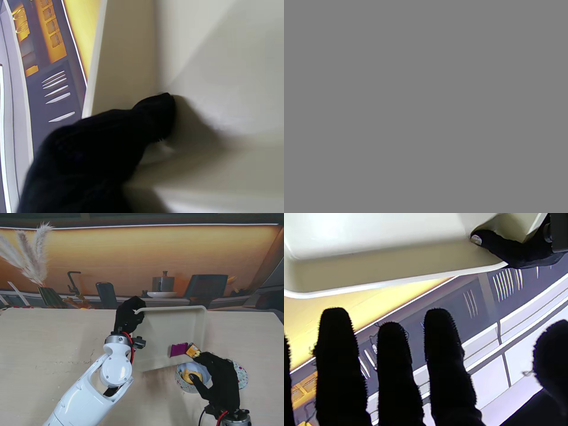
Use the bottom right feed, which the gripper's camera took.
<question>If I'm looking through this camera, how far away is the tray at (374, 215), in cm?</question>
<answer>28 centimetres</answer>
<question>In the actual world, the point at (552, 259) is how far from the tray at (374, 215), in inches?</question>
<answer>9 inches</answer>
